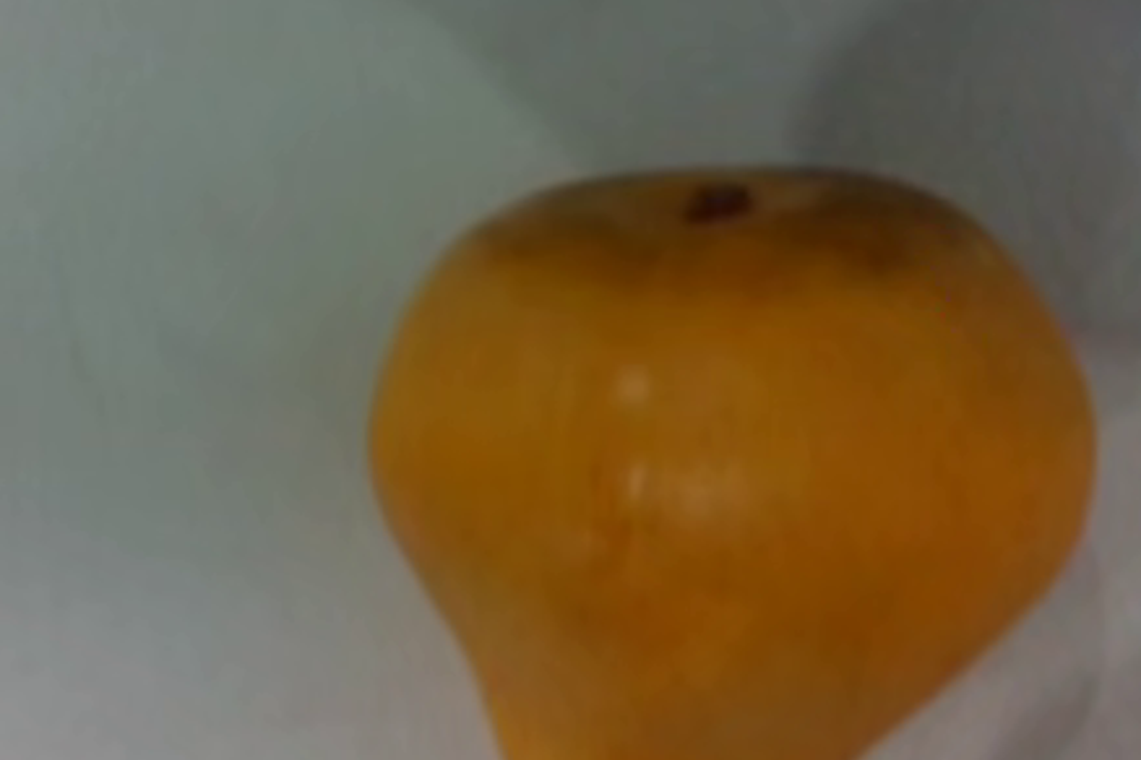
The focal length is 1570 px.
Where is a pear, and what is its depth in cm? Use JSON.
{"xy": [722, 508], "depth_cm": 15.2}
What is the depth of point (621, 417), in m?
0.156
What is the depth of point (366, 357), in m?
0.222
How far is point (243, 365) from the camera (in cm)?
22.3
